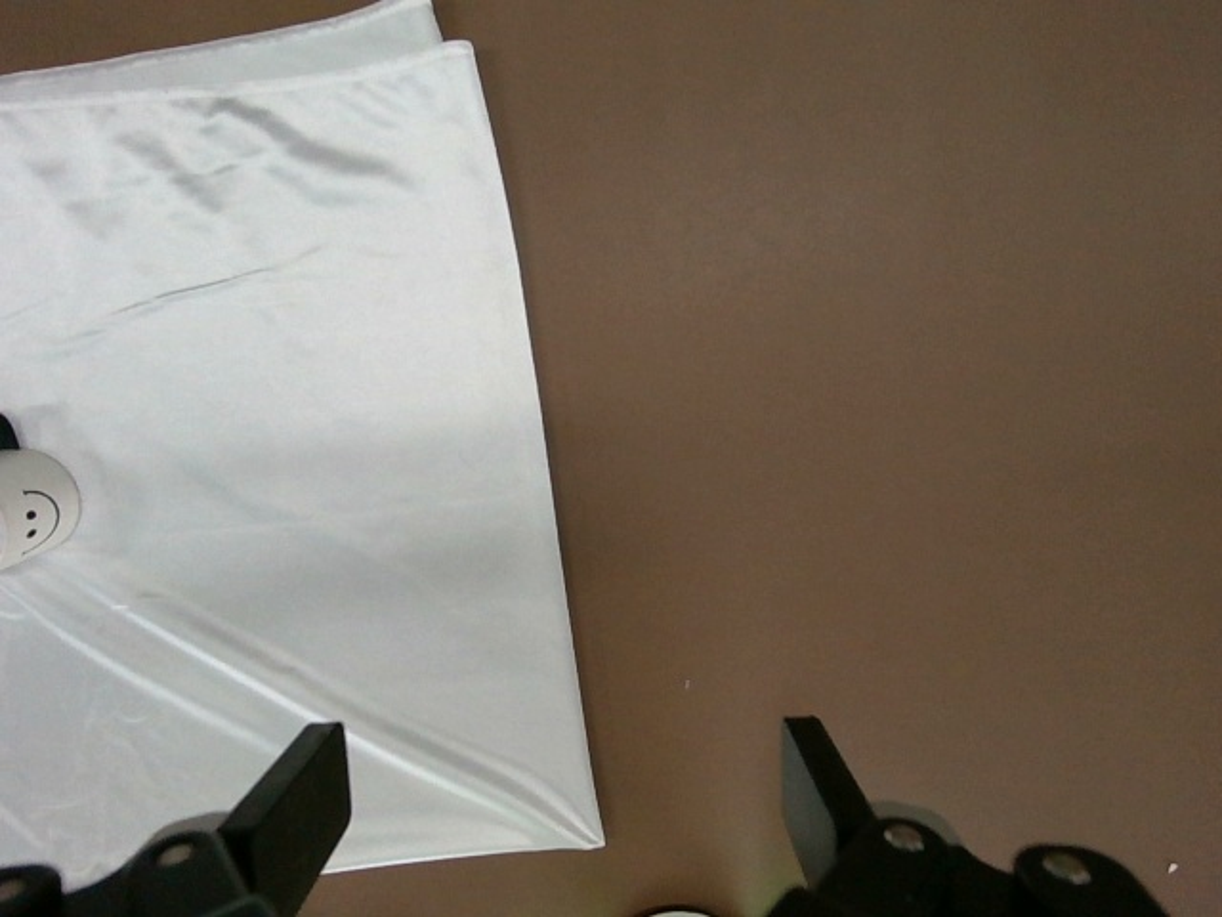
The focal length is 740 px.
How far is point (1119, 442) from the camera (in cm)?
59.8
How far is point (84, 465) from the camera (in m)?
0.60
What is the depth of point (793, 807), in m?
0.14
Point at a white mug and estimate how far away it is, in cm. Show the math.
Pixel: (41, 495)
Opposite edges: (40, 453), (40, 553)
Size in the image = 553 − 453 = 100 px
Physical size ≈ 7.9 cm
Distance from the camera = focal length × physical size / size in the image = 740 × 7.9 / 100 = 58.5 cm
